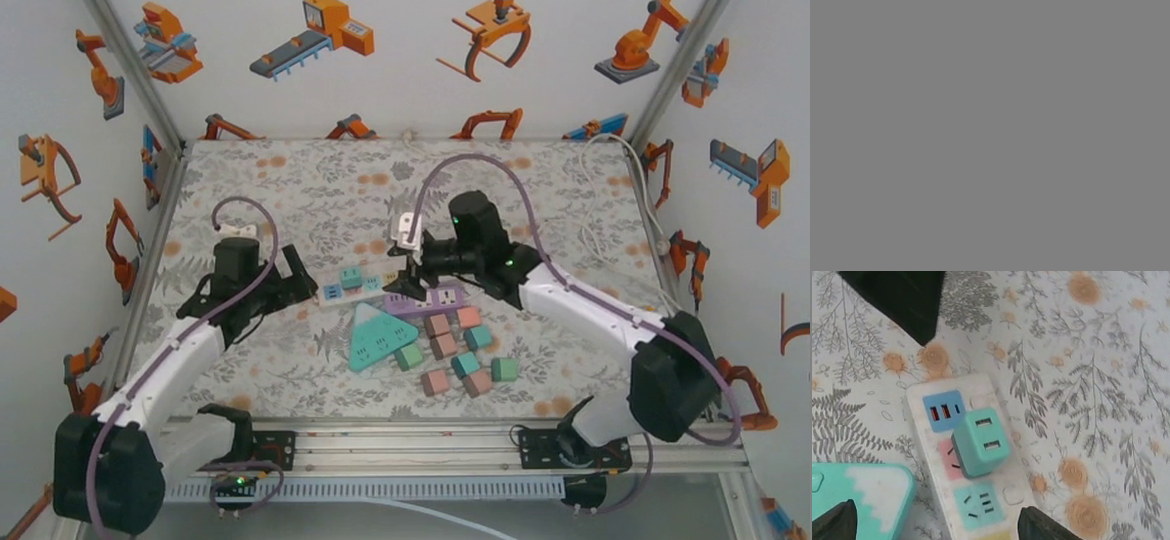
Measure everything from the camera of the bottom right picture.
Query: The teal plug near (x=977, y=442), left of the hand or right of it?
Result: Right.
Query: What's the along-axis gap between the gripper tips and the white power strip near (x=1011, y=489)?
Result: 4.5 in.
Query: Tell me the sideways distance I'd have to cover to line up with the white power strip near (x=1011, y=489).
Result: 2.3 in to the right.
Query: From where this photo was taken, how far away is the teal plug near (x=977, y=442)?
Result: 11.3 in.
